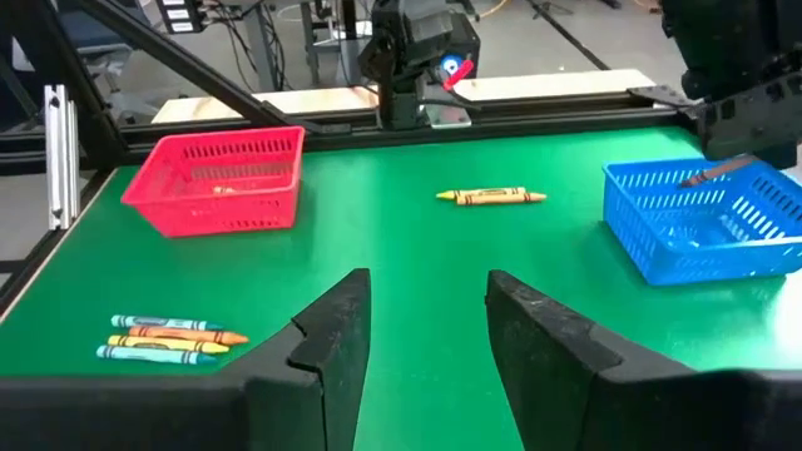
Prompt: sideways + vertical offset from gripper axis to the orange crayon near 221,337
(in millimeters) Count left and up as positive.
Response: 144, -134

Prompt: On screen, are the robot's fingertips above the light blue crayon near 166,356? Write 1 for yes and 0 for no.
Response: 1

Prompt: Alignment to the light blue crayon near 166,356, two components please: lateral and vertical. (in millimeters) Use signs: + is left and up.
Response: 180, -141

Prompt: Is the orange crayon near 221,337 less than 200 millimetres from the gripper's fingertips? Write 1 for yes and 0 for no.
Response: 0

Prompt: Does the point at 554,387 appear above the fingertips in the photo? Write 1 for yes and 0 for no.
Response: 0

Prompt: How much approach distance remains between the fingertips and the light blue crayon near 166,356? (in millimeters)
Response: 146

